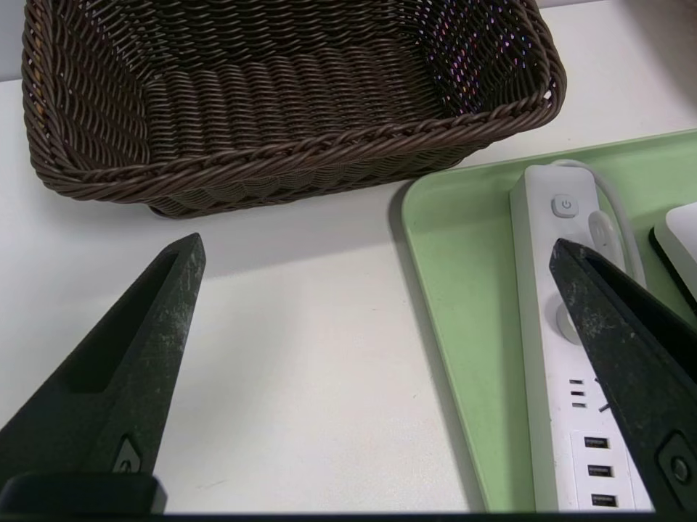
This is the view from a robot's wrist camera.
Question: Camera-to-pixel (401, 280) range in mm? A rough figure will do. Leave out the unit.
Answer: 324

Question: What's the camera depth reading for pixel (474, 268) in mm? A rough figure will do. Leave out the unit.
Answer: 326

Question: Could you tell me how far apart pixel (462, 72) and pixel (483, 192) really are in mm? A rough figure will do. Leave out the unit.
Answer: 91

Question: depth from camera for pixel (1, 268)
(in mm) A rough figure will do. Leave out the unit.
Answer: 320

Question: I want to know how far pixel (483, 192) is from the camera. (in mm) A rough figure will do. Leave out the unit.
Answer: 351

